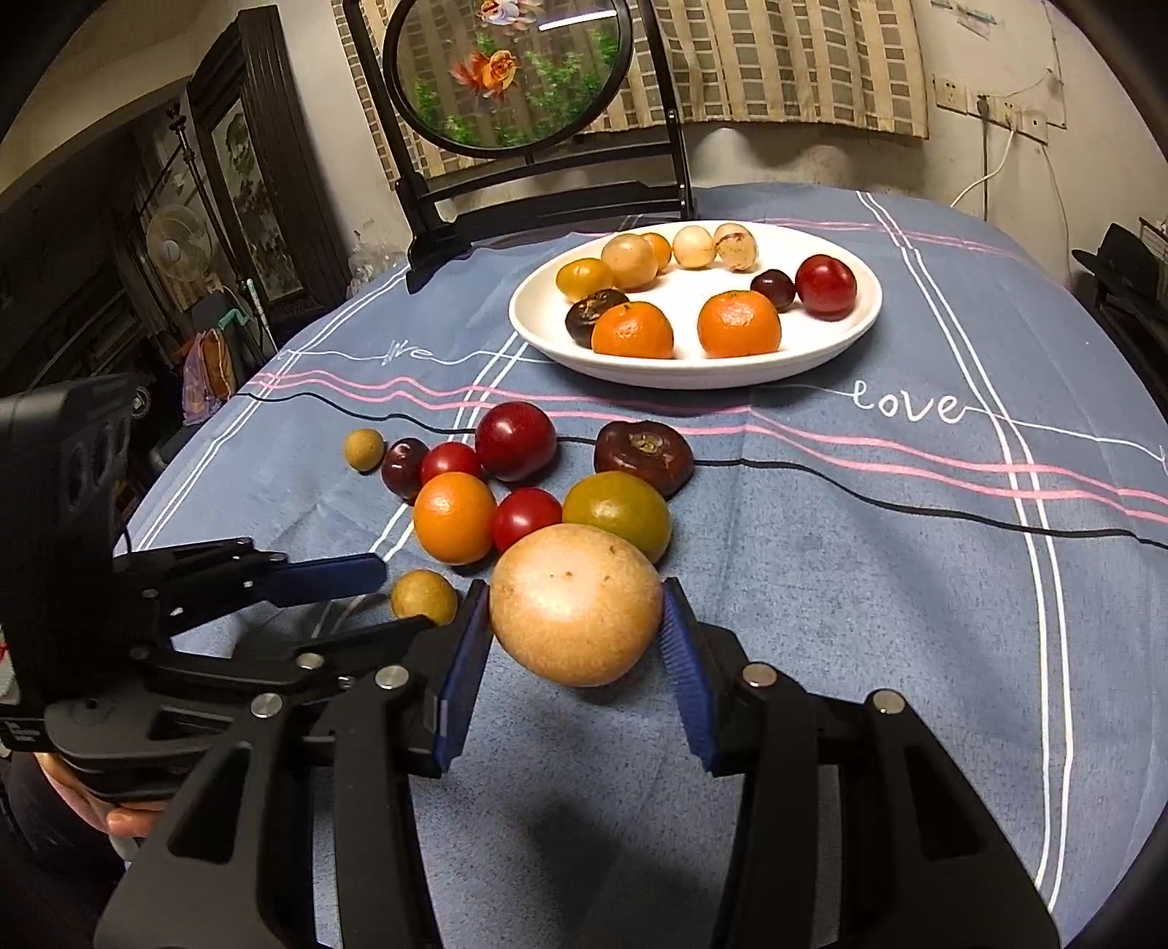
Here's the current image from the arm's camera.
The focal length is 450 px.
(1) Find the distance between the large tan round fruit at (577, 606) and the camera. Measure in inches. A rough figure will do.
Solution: Looking through the camera, the large tan round fruit at (577, 606) is about 4 in away.
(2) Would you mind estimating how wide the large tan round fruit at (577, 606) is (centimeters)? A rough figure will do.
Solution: The large tan round fruit at (577, 606) measures 4 cm across.
